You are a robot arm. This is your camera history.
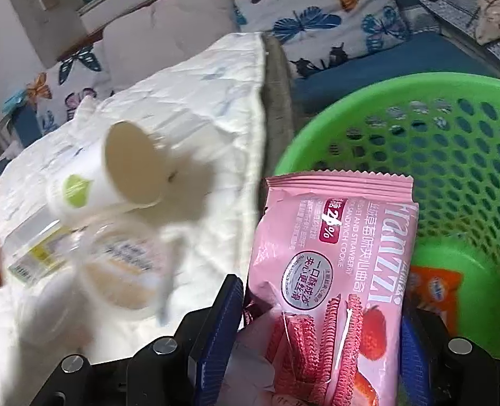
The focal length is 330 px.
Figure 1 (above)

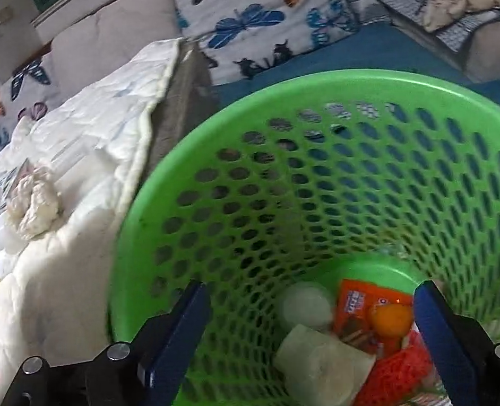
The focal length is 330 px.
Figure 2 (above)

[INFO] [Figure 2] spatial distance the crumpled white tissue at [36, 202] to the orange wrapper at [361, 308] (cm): 34.2
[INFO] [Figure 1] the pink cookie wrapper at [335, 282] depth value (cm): 10.1
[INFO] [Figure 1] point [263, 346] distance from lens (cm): 10.1
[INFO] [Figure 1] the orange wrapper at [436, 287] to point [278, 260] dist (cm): 32.4
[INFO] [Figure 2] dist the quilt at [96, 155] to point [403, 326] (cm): 36.3
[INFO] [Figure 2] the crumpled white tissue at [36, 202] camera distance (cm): 23.9
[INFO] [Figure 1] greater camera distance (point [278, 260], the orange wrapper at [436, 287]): orange wrapper at [436, 287]
